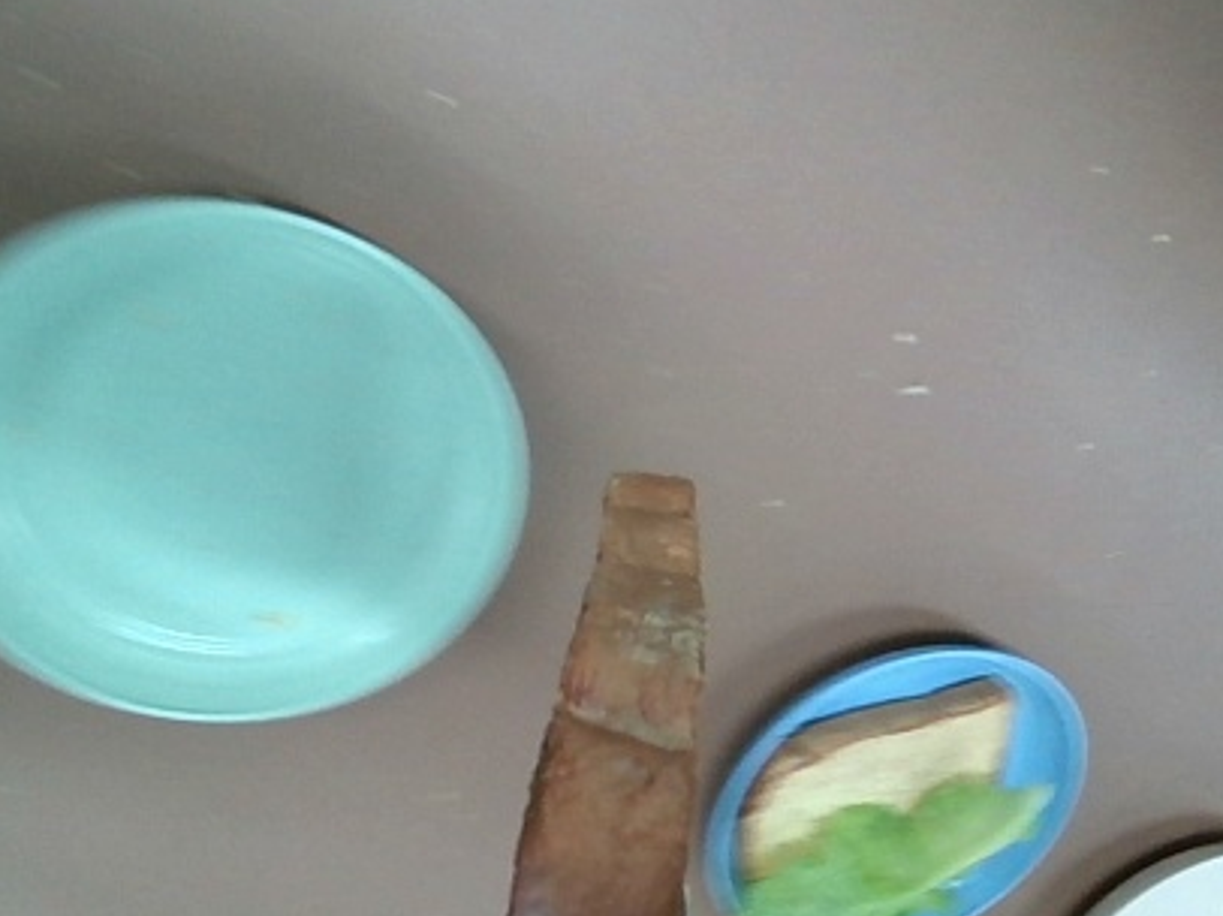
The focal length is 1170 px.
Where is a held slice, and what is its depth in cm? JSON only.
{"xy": [613, 799], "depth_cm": 12.2}
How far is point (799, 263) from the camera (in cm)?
46.1
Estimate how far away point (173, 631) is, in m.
0.448
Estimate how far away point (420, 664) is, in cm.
48.2
